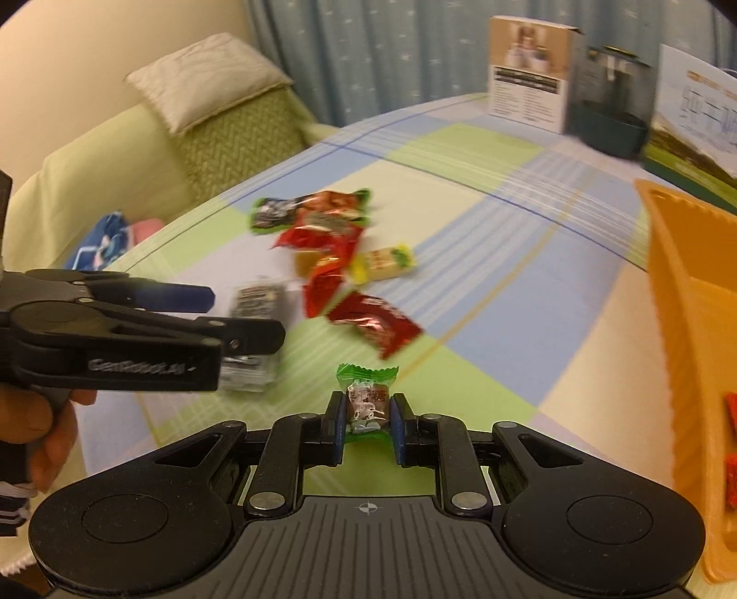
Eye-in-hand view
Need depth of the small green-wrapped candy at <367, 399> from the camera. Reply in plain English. From the viewpoint of this photo, the small green-wrapped candy at <367, 399> is 0.139 m away.
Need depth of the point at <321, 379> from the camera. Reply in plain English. From the viewpoint of this photo, the point at <321, 379> is 0.198 m away.
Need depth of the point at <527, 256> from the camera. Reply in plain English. From the viewpoint of this photo, the point at <527, 256> is 0.247 m away.
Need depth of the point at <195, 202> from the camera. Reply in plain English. From the viewpoint of this photo, the point at <195, 202> is 1.030 m away.
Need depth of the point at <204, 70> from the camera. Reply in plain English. From the viewpoint of this photo, the point at <204, 70> is 0.778 m away.
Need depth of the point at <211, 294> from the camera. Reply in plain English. From the viewpoint of this photo, the point at <211, 294> is 0.223 m away.
